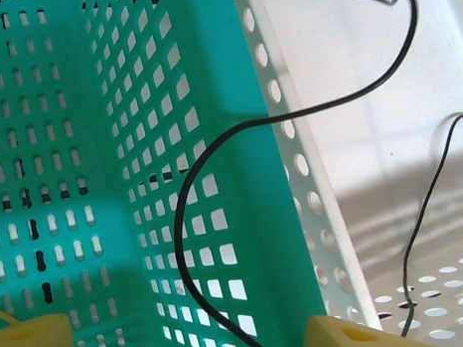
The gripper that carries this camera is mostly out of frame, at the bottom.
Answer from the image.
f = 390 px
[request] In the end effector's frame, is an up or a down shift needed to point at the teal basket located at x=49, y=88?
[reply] Up.
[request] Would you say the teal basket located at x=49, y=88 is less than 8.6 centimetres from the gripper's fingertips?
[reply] No.
